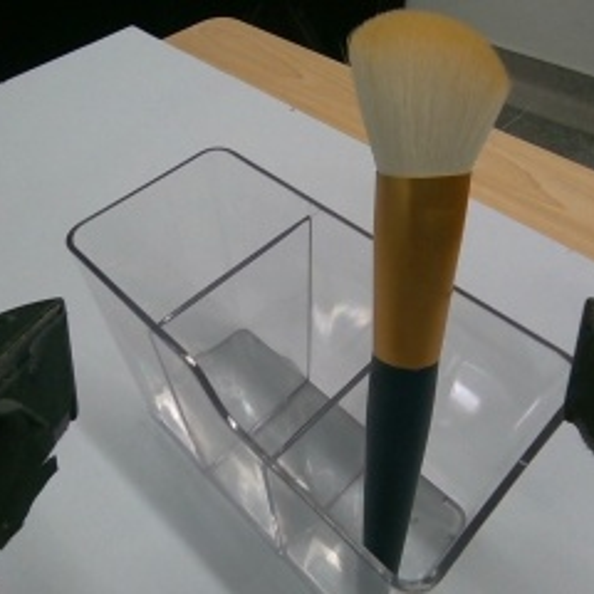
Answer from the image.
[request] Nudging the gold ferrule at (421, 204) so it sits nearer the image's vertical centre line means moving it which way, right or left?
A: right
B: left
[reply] B
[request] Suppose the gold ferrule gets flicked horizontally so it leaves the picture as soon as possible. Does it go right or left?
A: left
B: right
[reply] B
